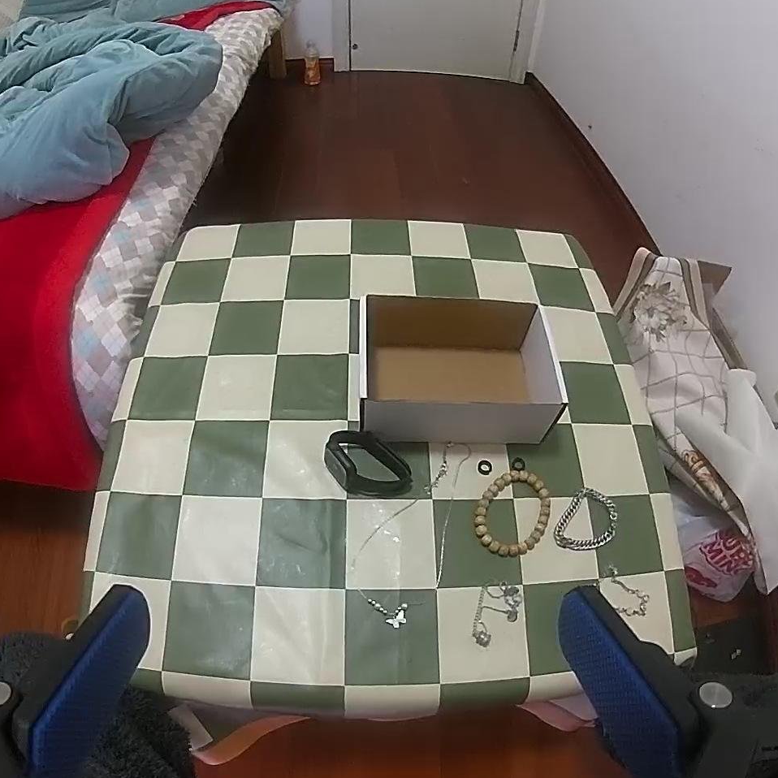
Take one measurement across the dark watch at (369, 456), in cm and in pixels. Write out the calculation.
Physical size ≈ 5.6 cm
Endpoints: (363, 494), (373, 435)
Size in the image = √((373 - 363)² + (494 - 435)²) = 60 px
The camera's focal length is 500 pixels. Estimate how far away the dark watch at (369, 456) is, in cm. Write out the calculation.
Distance from the camera = focal length · physical size / size in the image = 500 · 5.6 / 60 = 46.7 cm
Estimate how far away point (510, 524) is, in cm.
42.9
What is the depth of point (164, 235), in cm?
66.0
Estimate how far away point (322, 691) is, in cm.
36.3
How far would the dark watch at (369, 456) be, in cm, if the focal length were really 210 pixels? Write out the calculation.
Distance from the camera = focal length · physical size / size in the image = 210 · 5.6 / 60 = 19.6 cm
